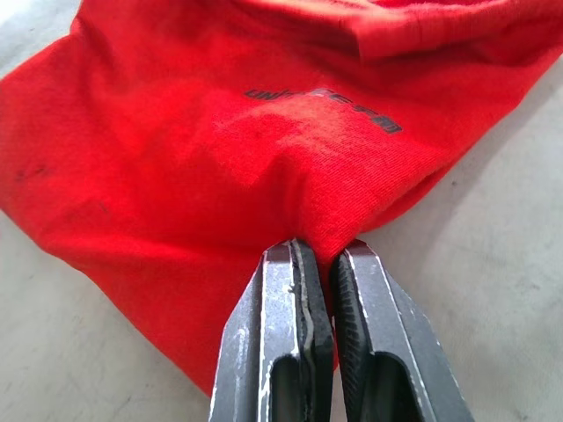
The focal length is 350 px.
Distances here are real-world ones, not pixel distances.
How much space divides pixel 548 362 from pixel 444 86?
10.8 cm

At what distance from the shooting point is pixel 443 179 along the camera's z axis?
14.3 centimetres

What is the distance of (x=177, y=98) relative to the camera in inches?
6.63

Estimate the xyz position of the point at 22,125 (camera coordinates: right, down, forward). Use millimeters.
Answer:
(-127, -41, 166)

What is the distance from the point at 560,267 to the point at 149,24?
22.8 cm

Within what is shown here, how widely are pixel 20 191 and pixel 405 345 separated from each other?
0.166 metres

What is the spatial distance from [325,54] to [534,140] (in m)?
0.100

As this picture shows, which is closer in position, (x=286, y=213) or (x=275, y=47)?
(x=286, y=213)

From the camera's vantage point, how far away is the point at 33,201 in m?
0.147

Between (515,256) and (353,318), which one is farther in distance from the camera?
(515,256)

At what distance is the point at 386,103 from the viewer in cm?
14.3

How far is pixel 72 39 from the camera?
7.54 inches

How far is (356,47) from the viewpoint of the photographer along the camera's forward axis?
156 millimetres

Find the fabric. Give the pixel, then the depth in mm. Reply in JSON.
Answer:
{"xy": [221, 132], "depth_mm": 134}

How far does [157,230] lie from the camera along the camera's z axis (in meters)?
0.129

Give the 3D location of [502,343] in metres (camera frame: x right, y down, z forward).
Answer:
(0.072, 0.044, 0.111)

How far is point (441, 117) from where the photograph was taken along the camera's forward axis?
13.7 centimetres
